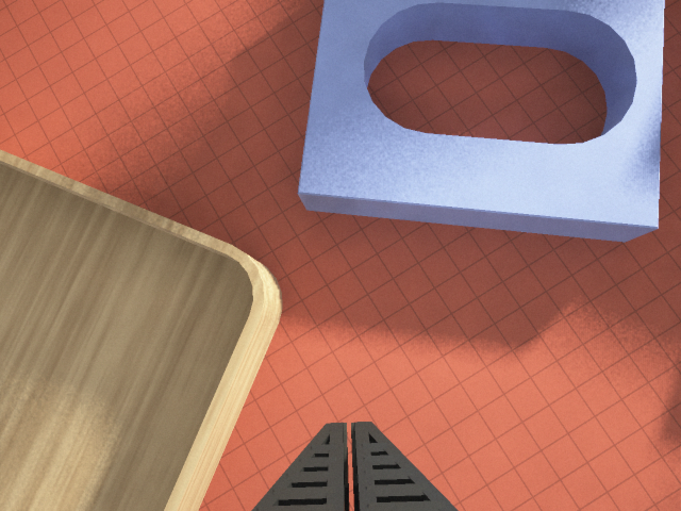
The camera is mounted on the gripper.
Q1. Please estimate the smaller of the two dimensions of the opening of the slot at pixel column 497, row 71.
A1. about 46 millimeters

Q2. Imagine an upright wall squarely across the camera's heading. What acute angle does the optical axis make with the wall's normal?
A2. about 80 degrees

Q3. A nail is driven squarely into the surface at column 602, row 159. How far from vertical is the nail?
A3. about 0 degrees

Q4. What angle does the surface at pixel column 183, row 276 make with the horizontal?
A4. about 0 degrees

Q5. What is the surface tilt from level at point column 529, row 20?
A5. about 90 degrees

